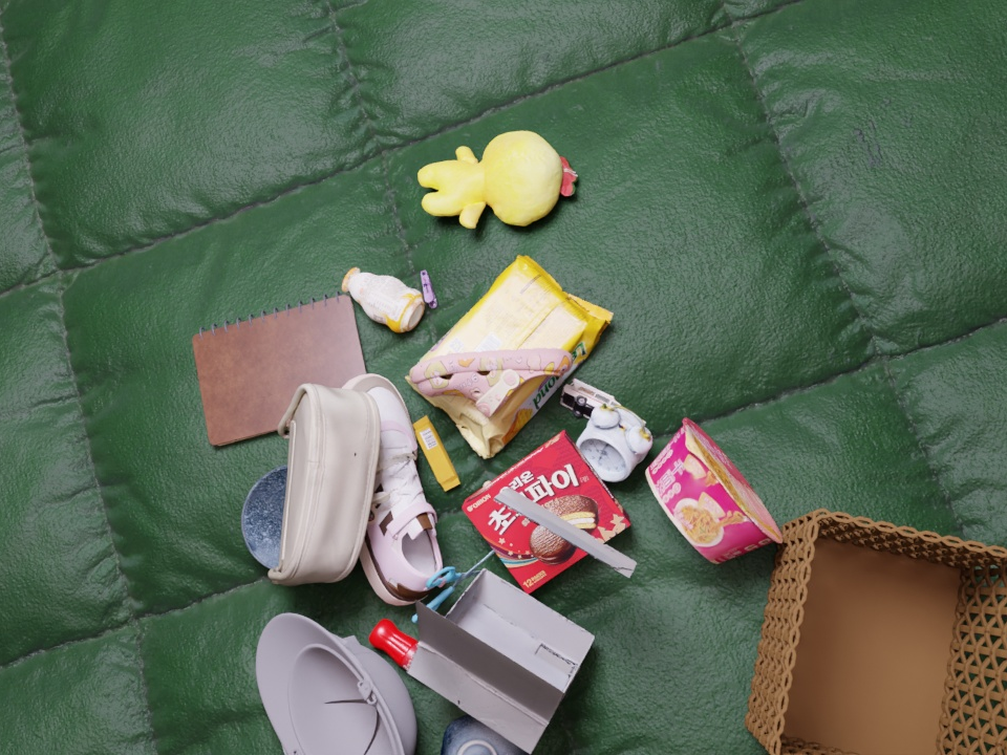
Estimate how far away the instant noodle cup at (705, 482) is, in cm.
111.9
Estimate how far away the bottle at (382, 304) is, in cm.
127.3
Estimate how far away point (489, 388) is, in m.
1.107
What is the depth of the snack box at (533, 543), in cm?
116.4
